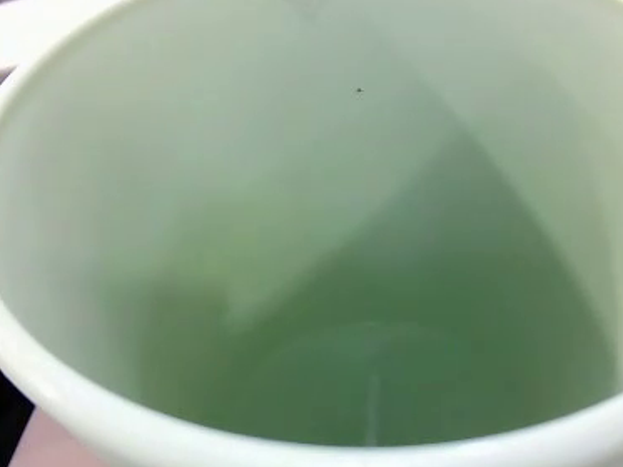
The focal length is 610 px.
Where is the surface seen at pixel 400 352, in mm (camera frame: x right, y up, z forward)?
(22, -29, 145)

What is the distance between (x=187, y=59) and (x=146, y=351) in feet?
0.18

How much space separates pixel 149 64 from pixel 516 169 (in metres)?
0.07

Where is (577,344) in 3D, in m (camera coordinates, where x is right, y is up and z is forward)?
(0.053, -0.022, 0.113)

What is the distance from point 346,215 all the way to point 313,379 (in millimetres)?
41

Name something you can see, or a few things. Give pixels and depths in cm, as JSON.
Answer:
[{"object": "green cup", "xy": [371, 266], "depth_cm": 14.0}]

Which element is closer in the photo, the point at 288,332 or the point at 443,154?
the point at 443,154

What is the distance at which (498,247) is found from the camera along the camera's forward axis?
126mm

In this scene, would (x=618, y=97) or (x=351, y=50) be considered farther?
(x=351, y=50)

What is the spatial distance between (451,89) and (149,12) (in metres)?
0.06

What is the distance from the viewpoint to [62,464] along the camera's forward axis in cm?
46.1

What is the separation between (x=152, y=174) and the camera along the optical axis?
0.11 meters

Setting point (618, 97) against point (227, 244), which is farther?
point (227, 244)

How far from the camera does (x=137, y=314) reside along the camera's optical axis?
109 mm

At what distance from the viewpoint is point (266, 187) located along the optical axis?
12.6 cm

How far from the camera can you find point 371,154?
0.13 meters

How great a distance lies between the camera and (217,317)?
0.429ft

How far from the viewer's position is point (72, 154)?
91 millimetres
